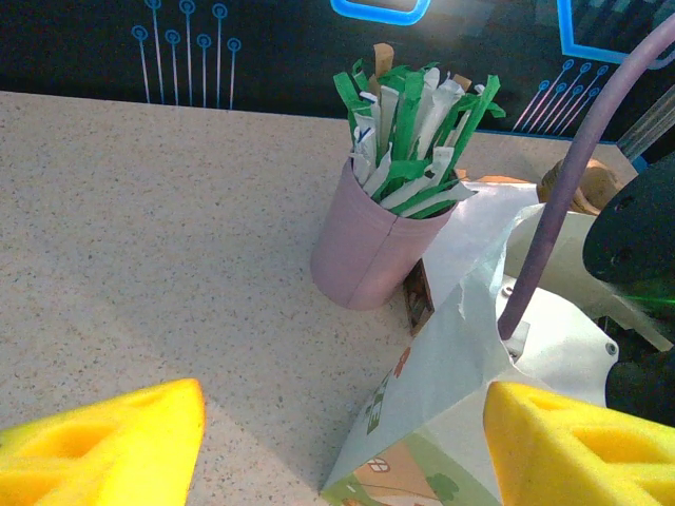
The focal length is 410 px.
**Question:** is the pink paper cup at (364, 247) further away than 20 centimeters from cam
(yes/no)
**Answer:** yes

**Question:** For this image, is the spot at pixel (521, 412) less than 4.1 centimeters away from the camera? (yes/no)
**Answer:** no

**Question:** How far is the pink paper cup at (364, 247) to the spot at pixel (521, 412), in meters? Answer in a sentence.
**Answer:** Between the pink paper cup at (364, 247) and the spot at pixel (521, 412), the distance is 0.285 meters.

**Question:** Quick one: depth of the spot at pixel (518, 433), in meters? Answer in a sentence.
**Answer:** The camera is separated from the spot at pixel (518, 433) by 0.076 meters.

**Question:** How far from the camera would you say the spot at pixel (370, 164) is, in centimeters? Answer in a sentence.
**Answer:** The z-distance from the camera to the spot at pixel (370, 164) is 30.0 centimeters.

